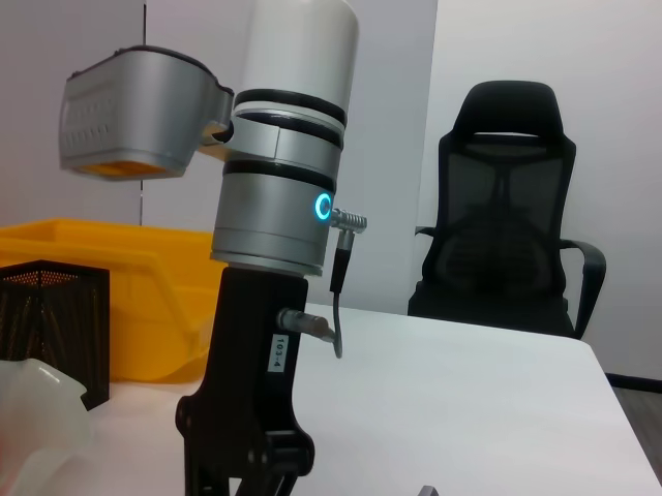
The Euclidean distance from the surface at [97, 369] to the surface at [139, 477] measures 12 cm.
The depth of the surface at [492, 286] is 226 cm.
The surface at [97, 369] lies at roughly 50 cm from the camera.
